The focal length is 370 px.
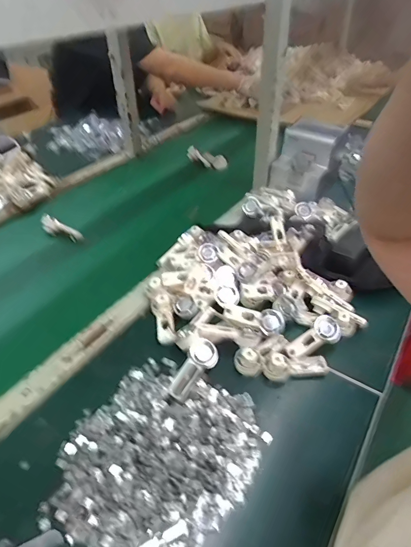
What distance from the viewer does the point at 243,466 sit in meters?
0.45

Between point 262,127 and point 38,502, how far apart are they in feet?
2.63

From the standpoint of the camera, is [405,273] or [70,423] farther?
[70,423]

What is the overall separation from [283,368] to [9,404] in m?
0.38

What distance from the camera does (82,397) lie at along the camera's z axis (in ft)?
1.67

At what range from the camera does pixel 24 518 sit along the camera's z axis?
41.2 cm

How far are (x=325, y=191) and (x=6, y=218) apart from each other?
2.283ft

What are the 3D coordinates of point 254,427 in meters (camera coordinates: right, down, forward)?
(0.066, 0.205, 0.485)

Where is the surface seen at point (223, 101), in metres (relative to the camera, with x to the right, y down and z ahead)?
(0.071, -0.633, 1.385)

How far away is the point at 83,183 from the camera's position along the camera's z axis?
0.75m

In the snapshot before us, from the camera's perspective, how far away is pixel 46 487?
0.44 m

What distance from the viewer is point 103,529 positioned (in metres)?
0.40

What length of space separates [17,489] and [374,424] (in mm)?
465

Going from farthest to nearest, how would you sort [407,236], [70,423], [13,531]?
[70,423]
[13,531]
[407,236]

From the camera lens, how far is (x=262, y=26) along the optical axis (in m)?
0.77

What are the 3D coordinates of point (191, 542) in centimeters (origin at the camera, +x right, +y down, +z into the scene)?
(-1.4, 28.7, 39.0)

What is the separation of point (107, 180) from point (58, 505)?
56.6cm

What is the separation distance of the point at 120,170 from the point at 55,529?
0.61 m

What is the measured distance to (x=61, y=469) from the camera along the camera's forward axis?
45.1 cm

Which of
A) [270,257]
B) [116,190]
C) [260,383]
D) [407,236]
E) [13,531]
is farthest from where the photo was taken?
[116,190]

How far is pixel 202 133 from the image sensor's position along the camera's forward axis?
0.86 metres

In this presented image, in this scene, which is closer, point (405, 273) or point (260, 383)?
point (405, 273)

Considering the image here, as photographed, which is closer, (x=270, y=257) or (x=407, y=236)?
(x=407, y=236)
